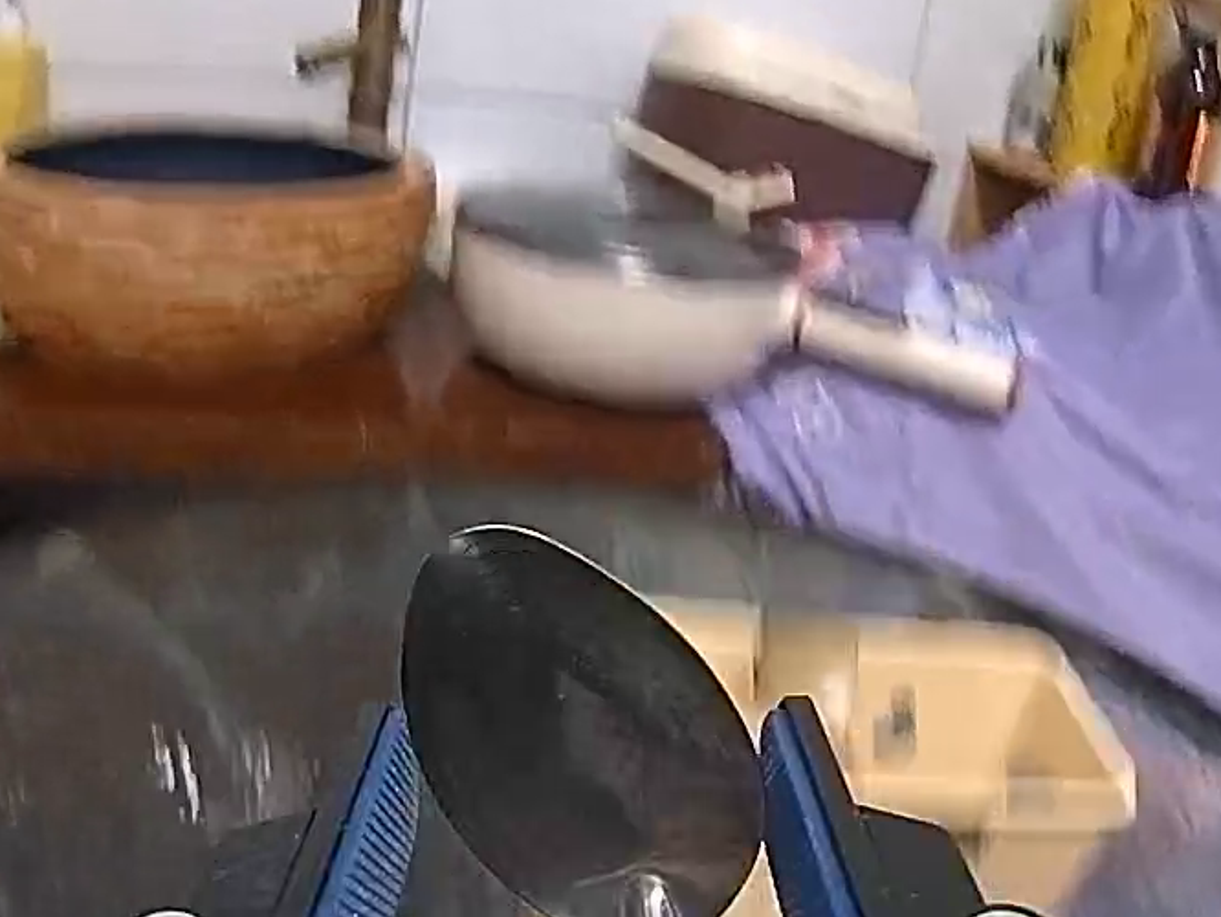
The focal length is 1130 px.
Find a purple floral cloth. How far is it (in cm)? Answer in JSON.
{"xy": [1192, 483], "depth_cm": 80.2}
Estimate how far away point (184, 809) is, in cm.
40.8
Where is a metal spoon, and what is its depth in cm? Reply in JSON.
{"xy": [580, 747], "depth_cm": 13.2}
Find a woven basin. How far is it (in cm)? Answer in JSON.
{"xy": [142, 252], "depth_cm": 70.6}
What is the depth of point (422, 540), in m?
0.645
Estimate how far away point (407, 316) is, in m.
0.990
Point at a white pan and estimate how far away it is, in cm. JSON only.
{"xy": [600, 301], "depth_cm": 80.5}
